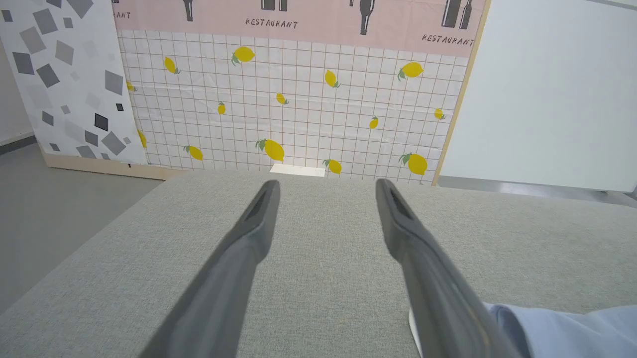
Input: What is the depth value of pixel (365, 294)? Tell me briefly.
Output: Relative to the camera, pixel (365, 294) sits at a depth of 26.1cm.
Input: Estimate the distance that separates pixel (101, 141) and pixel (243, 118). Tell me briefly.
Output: Pixel (243, 118) lies at a distance from pixel (101, 141) of about 68.9cm.
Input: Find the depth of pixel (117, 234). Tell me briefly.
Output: Looking through the camera, pixel (117, 234) is about 33.1cm away.
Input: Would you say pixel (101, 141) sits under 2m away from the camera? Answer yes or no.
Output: yes
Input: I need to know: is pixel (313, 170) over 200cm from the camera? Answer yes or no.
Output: no
